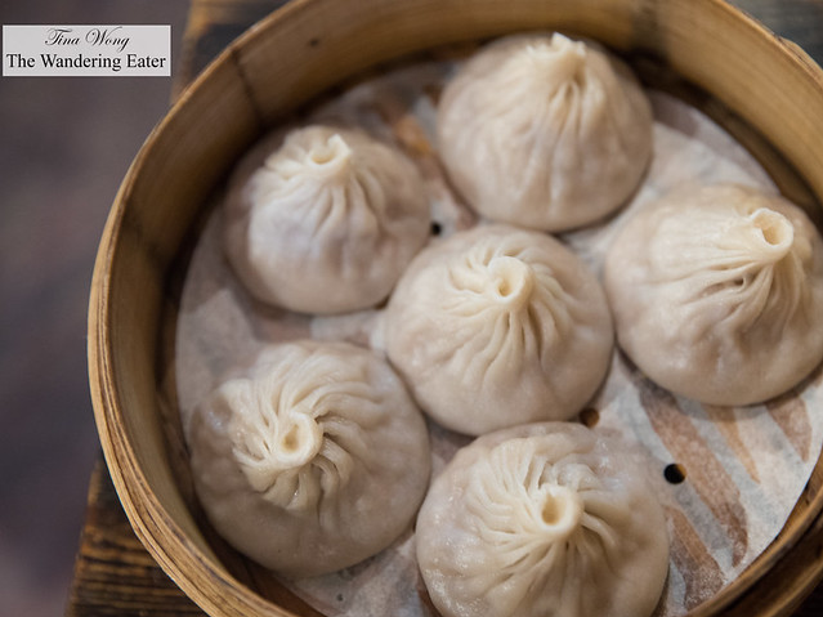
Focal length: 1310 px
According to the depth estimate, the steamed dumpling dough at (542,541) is 28.8 cm from the camera.
